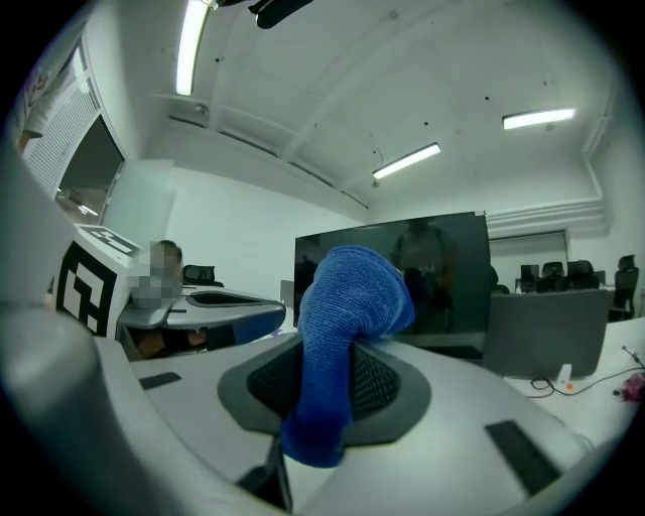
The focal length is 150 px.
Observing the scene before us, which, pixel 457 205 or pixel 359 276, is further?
pixel 457 205

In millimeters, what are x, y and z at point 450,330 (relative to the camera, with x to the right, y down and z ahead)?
(295, 168, 279)

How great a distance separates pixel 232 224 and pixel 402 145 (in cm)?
313.0

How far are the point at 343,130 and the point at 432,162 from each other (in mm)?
1866

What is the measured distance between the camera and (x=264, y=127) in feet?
6.775

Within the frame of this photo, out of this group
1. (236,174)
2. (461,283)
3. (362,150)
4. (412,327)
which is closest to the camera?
(461,283)

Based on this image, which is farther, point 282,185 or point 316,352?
point 282,185

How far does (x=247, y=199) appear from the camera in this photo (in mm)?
2158

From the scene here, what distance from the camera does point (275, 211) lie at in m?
2.437

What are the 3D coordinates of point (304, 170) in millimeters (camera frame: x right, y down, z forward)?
(-443, -1876, 2956)

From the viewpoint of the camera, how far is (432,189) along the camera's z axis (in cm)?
281.2

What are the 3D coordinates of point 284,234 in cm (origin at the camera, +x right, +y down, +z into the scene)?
(-68.9, -41.4, 249.0)

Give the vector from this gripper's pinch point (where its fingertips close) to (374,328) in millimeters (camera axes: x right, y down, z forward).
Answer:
(36, -11, -22)

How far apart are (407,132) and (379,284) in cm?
304.3

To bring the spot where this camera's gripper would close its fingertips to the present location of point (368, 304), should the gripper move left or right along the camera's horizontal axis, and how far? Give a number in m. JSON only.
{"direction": "right", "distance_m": 0.032}

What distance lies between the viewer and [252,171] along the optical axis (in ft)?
7.395

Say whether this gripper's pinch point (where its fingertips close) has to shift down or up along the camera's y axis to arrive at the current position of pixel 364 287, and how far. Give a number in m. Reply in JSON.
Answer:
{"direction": "up", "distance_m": 0.036}

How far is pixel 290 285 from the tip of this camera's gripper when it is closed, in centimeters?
127.6

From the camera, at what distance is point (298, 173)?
2.848m

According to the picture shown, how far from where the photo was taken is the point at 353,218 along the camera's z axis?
3.677 metres

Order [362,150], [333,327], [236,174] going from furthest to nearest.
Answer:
1. [362,150]
2. [236,174]
3. [333,327]

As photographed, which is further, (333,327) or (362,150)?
(362,150)

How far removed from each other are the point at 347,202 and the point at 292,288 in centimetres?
302.6

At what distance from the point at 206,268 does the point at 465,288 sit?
65.73 inches

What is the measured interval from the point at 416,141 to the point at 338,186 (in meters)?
1.928

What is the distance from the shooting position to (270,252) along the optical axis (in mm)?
2312

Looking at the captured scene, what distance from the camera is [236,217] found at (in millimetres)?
2031
